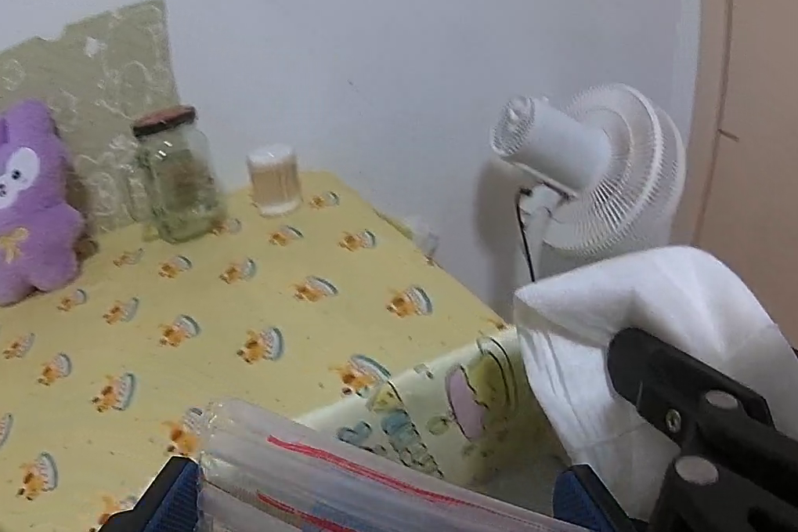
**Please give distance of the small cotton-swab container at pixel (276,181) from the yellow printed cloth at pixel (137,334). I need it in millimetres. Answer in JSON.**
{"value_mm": 233}

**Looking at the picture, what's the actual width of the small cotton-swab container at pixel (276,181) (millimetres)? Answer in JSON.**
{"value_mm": 55}

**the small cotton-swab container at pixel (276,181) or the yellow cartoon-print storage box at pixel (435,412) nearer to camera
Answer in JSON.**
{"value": "yellow cartoon-print storage box"}

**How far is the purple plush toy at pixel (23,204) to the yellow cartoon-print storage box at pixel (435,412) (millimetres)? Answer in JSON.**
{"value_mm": 481}

